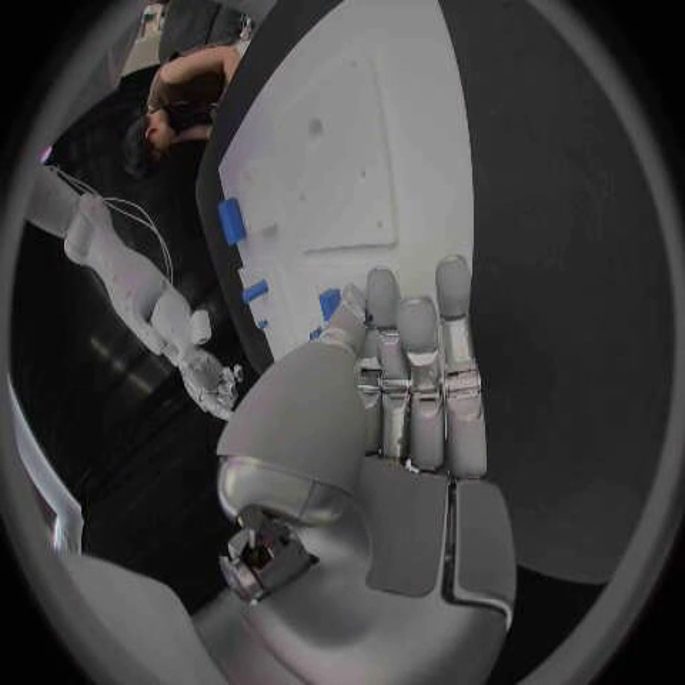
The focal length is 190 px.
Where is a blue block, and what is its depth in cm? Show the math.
Location: (229, 210)
Edge pixels: (226, 201), (236, 241)
Size in the image = √((236 − 226)² + (241 − 201)²) = 41 px
True size ≈ 5.7 cm
Depth = focal length × true size / size in the image = 190 × 5.7 / 41 = 26.4 cm
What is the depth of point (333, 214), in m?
0.143
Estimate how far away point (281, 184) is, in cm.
17.2
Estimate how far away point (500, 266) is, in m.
0.089
